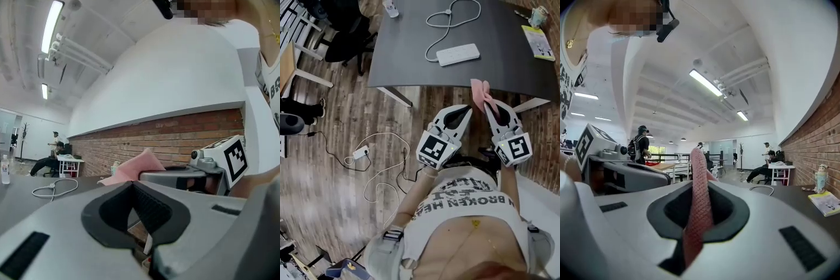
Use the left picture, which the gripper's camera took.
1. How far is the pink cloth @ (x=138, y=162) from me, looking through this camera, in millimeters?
145
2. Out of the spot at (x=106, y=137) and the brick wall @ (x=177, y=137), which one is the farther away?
spot at (x=106, y=137)
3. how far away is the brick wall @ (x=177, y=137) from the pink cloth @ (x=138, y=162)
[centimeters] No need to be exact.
70
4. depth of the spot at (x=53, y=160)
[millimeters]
2019
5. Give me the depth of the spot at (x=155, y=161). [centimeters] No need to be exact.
15
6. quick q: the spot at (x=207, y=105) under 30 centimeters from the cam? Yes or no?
No.
